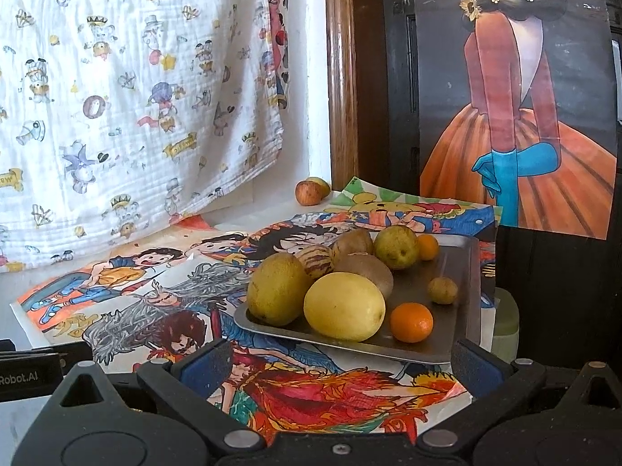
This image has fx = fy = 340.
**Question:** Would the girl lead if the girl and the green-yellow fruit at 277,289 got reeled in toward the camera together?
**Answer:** no

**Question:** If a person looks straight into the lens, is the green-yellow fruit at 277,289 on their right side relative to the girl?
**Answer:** yes

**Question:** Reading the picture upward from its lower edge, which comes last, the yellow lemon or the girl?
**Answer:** the girl

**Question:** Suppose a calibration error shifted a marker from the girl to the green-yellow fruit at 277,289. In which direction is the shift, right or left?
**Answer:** left

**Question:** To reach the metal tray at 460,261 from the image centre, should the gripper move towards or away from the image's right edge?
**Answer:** towards

